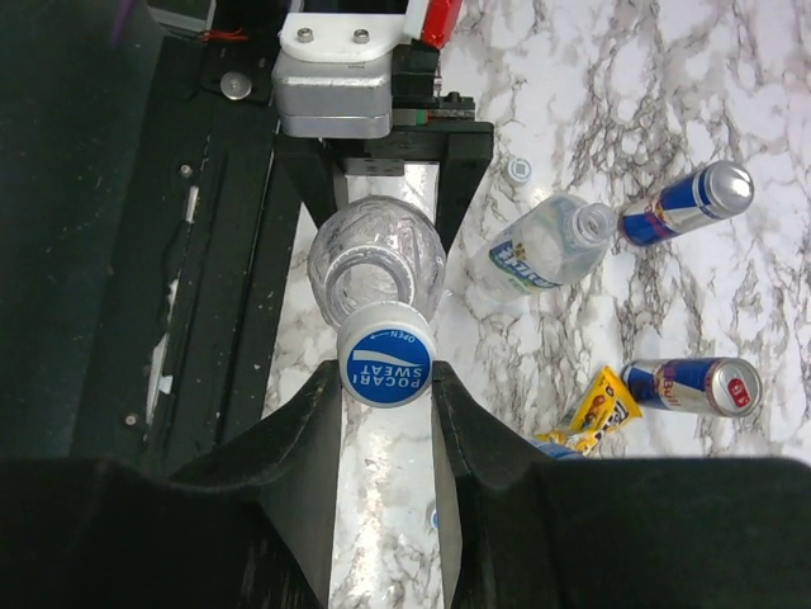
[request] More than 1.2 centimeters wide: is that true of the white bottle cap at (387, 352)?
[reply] yes
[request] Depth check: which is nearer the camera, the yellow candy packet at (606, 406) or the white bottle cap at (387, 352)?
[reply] the white bottle cap
